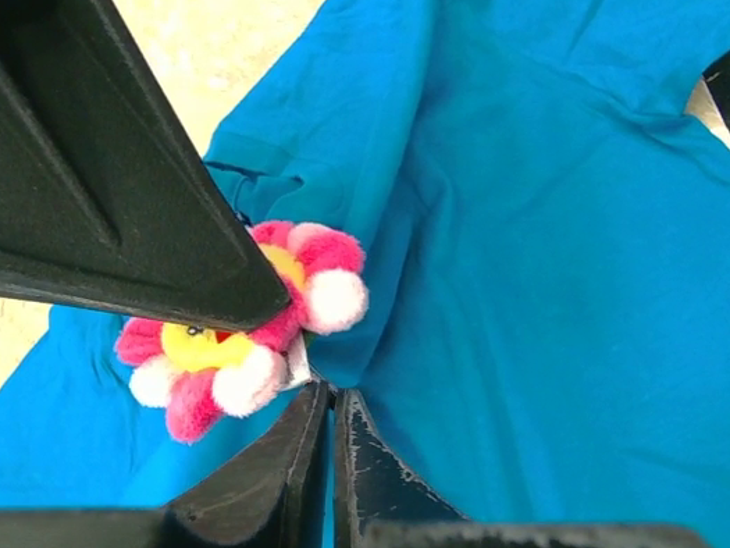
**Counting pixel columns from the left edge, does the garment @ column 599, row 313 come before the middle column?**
No.

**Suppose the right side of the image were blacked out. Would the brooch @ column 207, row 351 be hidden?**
No.

